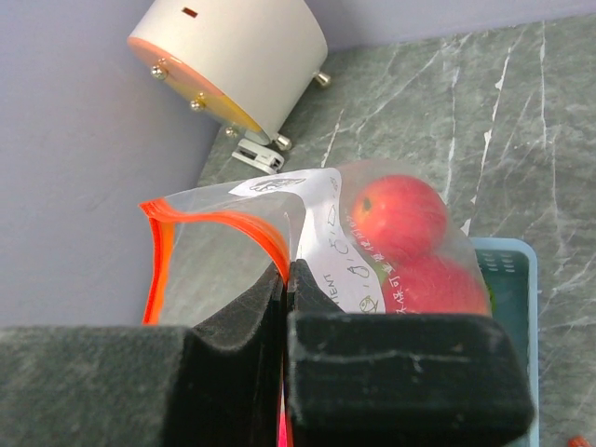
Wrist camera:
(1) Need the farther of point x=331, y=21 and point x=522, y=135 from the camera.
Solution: point x=331, y=21
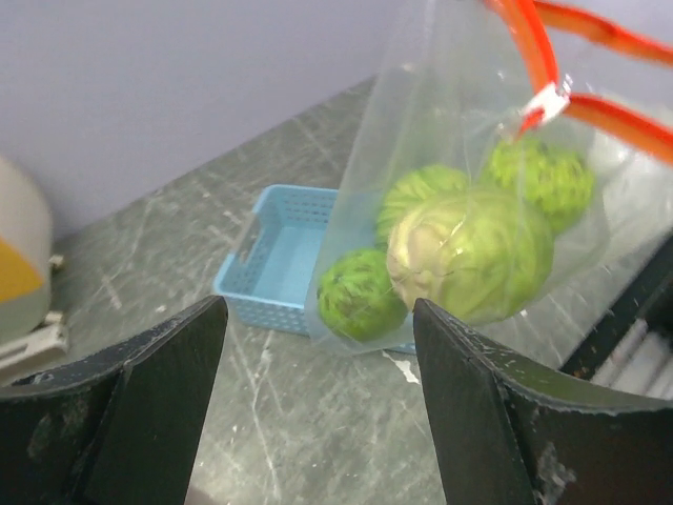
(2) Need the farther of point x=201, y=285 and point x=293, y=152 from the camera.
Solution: point x=293, y=152
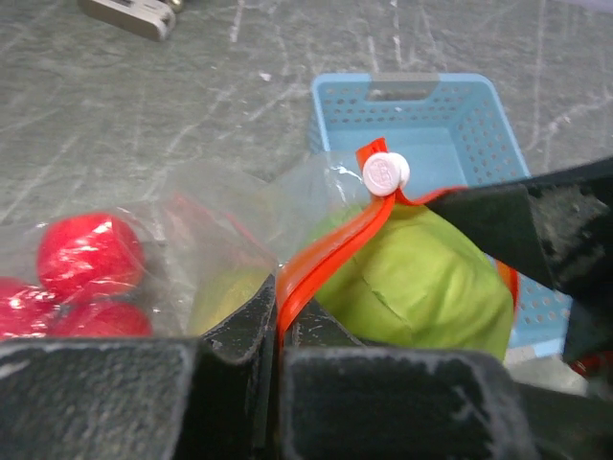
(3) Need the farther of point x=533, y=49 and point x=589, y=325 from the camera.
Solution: point x=533, y=49
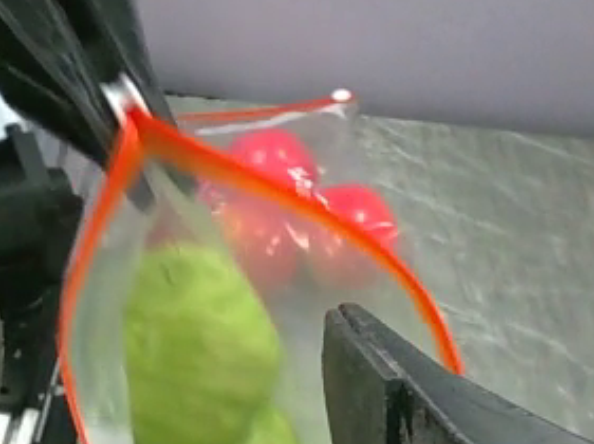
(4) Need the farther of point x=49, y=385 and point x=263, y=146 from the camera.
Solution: point x=263, y=146
